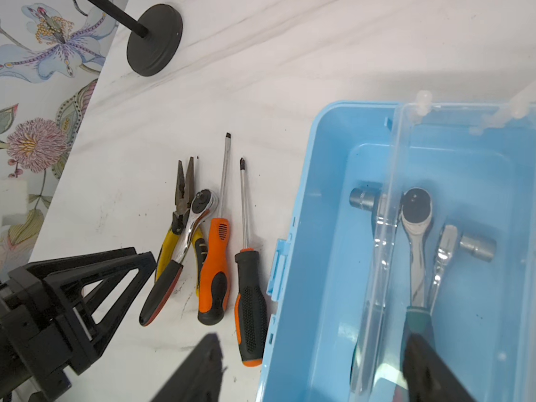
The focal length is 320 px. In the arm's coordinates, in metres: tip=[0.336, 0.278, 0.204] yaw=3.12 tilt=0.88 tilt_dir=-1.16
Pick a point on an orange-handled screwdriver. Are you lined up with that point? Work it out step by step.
Orange-handled screwdriver: at (213, 277)
Going straight down, the gripper lands at: (409, 311)
Offset right in the picture ≈ -0.191 m
Offset up in the picture ≈ 0.026 m
Picture right, in the arm's axes = (cos(yaw), sin(yaw)) = (cos(3.12), sin(3.12)) = (-1.000, 0.022)
Picture up, in the arm's axes = (-sin(yaw), cos(yaw)) = (-0.022, -1.000)
Move = offset right * picture right + offset up * picture up = -0.191 * (-1.000, 0.022) + 0.026 * (-0.022, -1.000) = (0.190, -0.030) m
Target = tip + move = (0.336, 0.278) + (0.190, -0.030) = (0.526, 0.248) m
Length of the move = sqrt(0.190^2 + (-0.030)^2) = 0.192 m
Lined up (within 0.02 m)? 0.192 >= 0.02, so no
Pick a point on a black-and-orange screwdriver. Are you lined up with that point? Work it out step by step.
Black-and-orange screwdriver: at (251, 310)
Going straight down, the gripper lands at: (409, 311)
Offset right in the picture ≈ -0.142 m
Offset up in the picture ≈ -0.003 m
Picture right, in the arm's axes = (cos(yaw), sin(yaw)) = (cos(3.12), sin(3.12)) = (-1.000, 0.022)
Picture up, in the arm's axes = (-sin(yaw), cos(yaw)) = (-0.022, -1.000)
Move = offset right * picture right + offset up * picture up = -0.142 * (-1.000, 0.022) + (-0.003) * (-0.022, -1.000) = (0.142, 0.000) m
Target = tip + move = (0.336, 0.278) + (0.142, 0.000) = (0.478, 0.278) m
Length of the move = sqrt(0.142^2 + 0.000^2) = 0.142 m
Lined up (within 0.02 m)? 0.142 >= 0.02, so no
